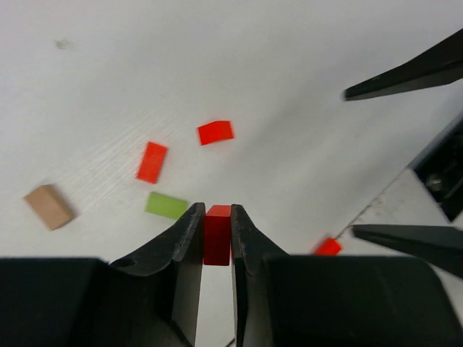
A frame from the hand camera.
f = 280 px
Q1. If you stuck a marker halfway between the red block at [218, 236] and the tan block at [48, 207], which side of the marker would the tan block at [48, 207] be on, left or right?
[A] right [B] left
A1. B

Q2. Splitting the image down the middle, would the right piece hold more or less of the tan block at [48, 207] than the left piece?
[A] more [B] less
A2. B

